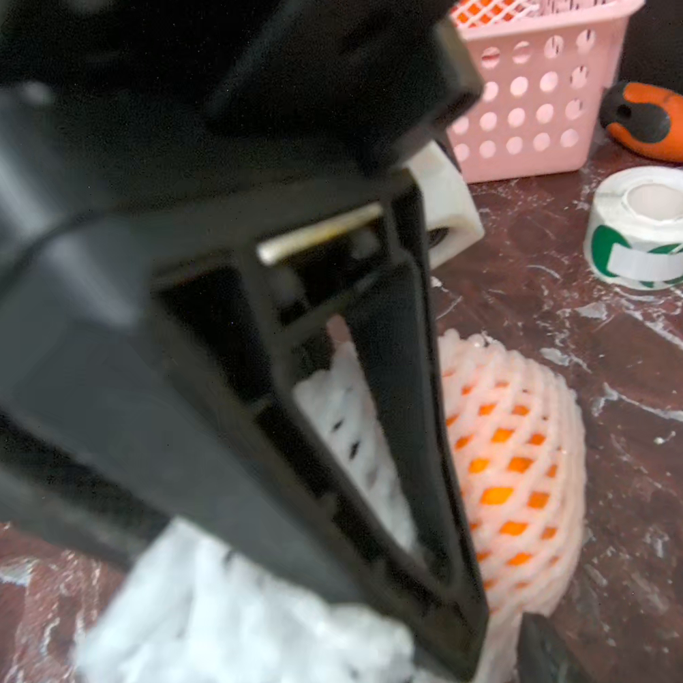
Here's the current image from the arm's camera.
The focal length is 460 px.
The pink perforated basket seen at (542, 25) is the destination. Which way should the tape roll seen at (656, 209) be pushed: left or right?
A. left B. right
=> A
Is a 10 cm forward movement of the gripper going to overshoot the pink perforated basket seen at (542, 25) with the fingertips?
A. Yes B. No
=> B
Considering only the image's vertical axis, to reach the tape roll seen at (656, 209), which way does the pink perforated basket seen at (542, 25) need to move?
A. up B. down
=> B
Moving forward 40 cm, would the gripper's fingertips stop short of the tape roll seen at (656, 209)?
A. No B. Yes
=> A
